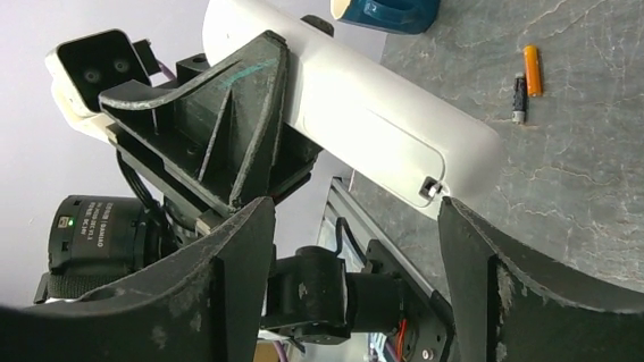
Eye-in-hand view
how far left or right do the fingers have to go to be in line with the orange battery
Right by 142 mm
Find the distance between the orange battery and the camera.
352 mm
